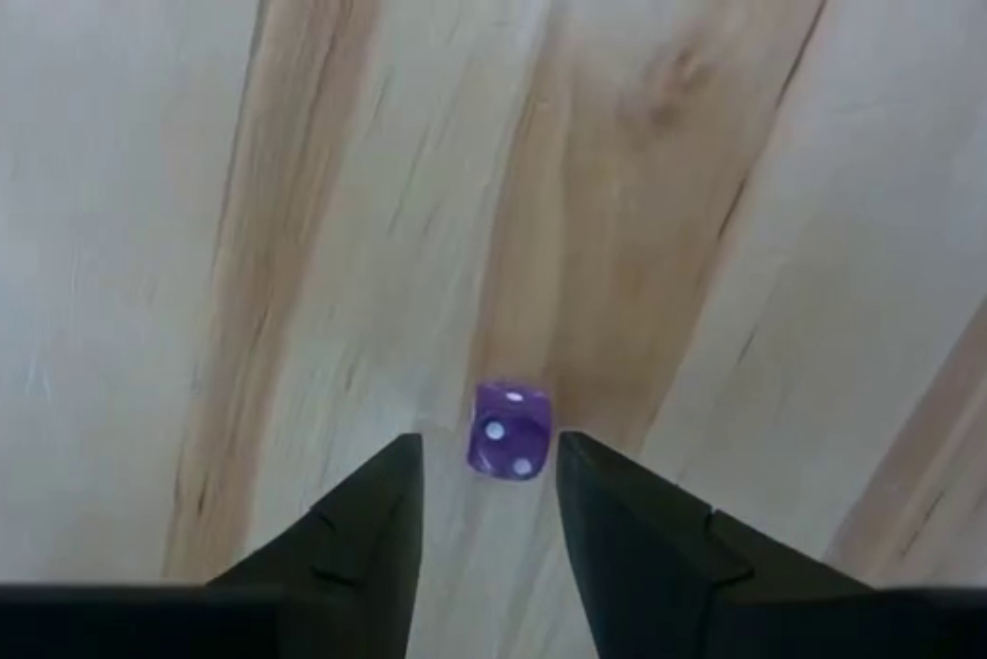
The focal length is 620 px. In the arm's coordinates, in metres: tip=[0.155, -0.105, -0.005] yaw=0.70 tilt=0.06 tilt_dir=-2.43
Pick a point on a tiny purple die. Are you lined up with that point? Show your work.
Tiny purple die: pixel (511, 426)
Where the gripper would land: (494, 453)
Offset right in the picture ≈ 0.003 m
Offset up in the picture ≈ 0.005 m
Picture right, in the arm's axes = (cos(yaw), sin(yaw)) = (cos(0.70), sin(0.70)) = (0.765, 0.644)
Picture up, in the arm's axes = (-sin(yaw), cos(yaw)) = (-0.644, 0.765)
Move = offset right × picture right + offset up × picture up = 0.003 × (0.765, 0.644) + 0.005 × (-0.644, 0.765) = (-0.001, 0.006) m
New position = tip + move = (0.155, -0.105) + (-0.001, 0.006) = (0.154, -0.099) m
Length of the move = √((-0.001)² + 0.006²) = 0.006 m
Lined up (within 0.02 m)? 0.006 < 0.02, so yes
